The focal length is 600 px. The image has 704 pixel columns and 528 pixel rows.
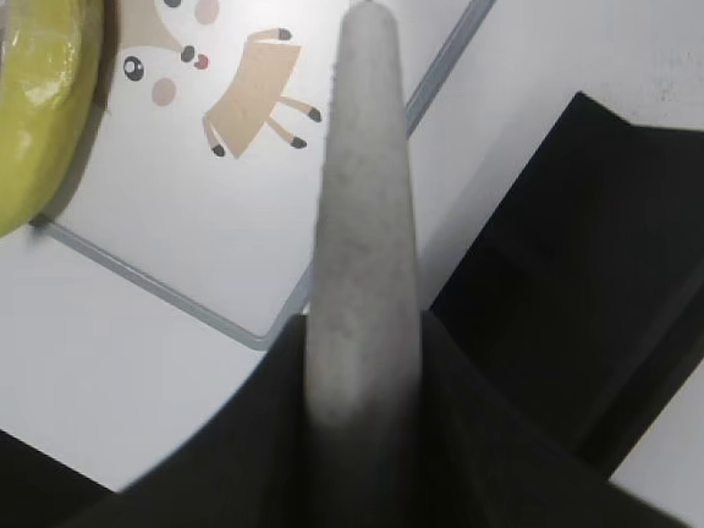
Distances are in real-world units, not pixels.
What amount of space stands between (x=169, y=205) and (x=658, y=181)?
8.50 inches

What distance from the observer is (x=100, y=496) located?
350mm

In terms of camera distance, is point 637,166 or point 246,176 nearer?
point 637,166

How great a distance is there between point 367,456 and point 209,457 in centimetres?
2.2

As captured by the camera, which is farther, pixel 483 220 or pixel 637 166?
pixel 483 220

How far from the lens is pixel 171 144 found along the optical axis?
28.7 centimetres

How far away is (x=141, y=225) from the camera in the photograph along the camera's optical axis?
0.300 m

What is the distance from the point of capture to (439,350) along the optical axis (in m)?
0.100

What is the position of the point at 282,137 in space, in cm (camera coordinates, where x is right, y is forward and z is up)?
(-3.3, 28.1, 6.0)

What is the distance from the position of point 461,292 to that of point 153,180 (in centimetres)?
16.0

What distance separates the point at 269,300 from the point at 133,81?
0.122 metres

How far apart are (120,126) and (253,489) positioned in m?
0.257

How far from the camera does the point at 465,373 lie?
0.305ft

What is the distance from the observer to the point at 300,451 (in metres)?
0.090

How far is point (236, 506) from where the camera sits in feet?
0.207

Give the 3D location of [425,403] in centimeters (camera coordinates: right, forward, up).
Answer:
(1.2, 9.4, -2.2)

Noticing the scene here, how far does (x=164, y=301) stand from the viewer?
12.35 inches

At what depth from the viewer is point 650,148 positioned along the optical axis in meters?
0.232

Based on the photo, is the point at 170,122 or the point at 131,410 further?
the point at 131,410

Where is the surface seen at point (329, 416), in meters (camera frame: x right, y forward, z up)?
(-0.003, 0.086, -0.022)

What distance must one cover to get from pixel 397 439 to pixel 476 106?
222 mm

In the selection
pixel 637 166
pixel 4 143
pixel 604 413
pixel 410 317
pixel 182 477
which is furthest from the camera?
pixel 4 143

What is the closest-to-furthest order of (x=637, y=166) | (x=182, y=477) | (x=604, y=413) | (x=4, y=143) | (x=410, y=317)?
(x=182, y=477) → (x=410, y=317) → (x=604, y=413) → (x=637, y=166) → (x=4, y=143)
